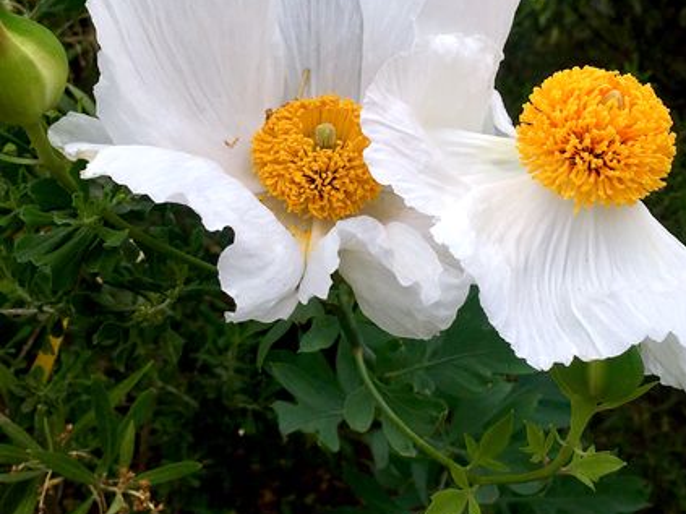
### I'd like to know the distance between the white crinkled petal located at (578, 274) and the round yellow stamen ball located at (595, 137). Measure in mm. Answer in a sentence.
A string stretched from the white crinkled petal located at (578, 274) to the round yellow stamen ball located at (595, 137) would measure 37 mm.

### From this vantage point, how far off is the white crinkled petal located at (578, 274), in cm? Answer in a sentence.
The estimated depth of the white crinkled petal located at (578, 274) from the camera is 50.4 cm.

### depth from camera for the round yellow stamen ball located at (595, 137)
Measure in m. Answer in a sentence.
The round yellow stamen ball located at (595, 137) has a depth from the camera of 0.495 m.

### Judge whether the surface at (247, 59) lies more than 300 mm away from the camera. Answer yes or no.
yes

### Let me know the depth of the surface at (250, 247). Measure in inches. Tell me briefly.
The surface at (250, 247) is at a depth of 19.1 in.

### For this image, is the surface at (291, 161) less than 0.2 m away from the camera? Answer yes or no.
no

